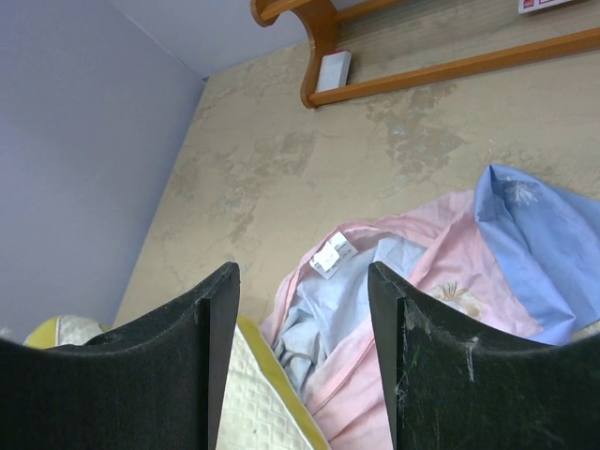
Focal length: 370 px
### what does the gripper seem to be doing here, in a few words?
probably reaching for some fabric

### Does the camera see the spot at (330,254) at a greater distance than point (213,213)?
No.

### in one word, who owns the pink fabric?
unknown

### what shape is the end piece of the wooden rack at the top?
it has a curvy, scrolled outline.

